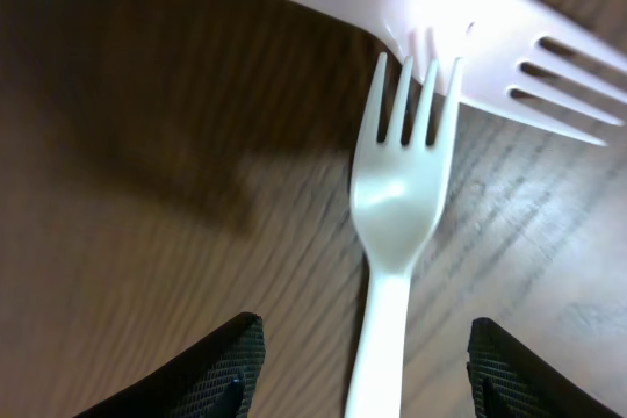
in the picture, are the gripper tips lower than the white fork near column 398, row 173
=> yes
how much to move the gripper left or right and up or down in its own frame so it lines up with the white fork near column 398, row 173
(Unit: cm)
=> 0.9 to the right, 3.9 up
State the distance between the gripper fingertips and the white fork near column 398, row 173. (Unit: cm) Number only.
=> 4.4
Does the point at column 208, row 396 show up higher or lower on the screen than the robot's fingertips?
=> lower
